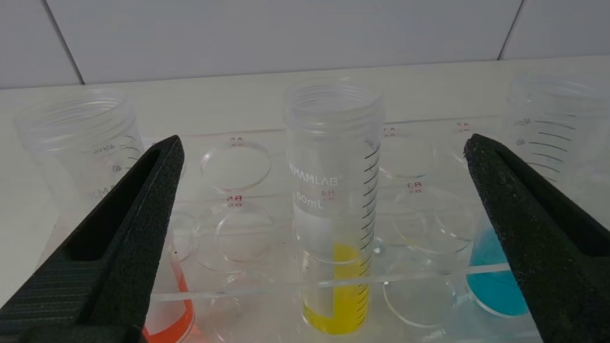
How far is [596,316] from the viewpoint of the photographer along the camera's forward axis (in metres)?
0.067

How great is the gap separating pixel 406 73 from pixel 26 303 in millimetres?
333

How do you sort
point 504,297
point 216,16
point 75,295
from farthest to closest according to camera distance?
point 216,16 > point 504,297 > point 75,295

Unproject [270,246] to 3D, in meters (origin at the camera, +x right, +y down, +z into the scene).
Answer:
(-0.020, 0.043, 0.211)

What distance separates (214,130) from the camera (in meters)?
0.289

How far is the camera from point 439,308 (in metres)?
0.190

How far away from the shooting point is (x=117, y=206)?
3.45 inches

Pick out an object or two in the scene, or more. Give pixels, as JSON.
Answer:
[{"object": "clear red-tipped tube", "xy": [169, 321]}, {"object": "clear rectangular plastic rack", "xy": [255, 276]}]

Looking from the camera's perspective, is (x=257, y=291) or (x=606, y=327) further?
(x=257, y=291)

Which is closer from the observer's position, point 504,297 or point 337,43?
point 504,297

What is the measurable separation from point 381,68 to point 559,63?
0.175 metres

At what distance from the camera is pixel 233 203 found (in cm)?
23.5

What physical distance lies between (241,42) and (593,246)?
296 millimetres

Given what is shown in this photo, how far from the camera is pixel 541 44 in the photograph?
0.346 m

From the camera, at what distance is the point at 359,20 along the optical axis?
313 mm

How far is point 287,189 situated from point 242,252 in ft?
0.184

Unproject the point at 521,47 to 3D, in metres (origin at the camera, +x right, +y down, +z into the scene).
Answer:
(0.206, -0.118, 0.347)

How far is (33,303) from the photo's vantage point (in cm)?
6.3
